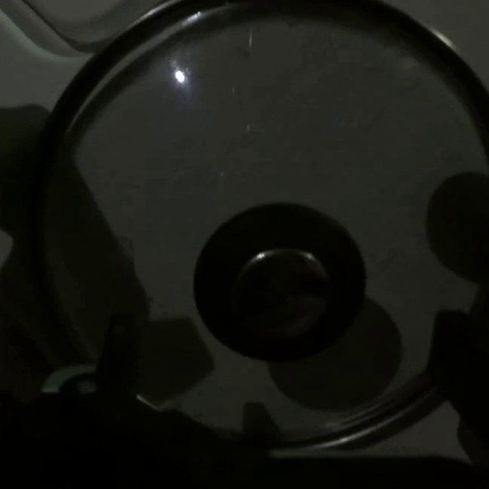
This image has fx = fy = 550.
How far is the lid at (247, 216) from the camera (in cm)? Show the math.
True size ≈ 15.5 cm
Edges: (41, 216), (427, 216)
Size in pixels = 427 − 41 = 386 px
Distance = focal length × true size ÷ size in pixels = 550 × 15.5 ÷ 386 = 22.1 cm
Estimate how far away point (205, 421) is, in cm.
25.3
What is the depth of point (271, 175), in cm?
21.4
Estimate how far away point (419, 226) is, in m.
0.215
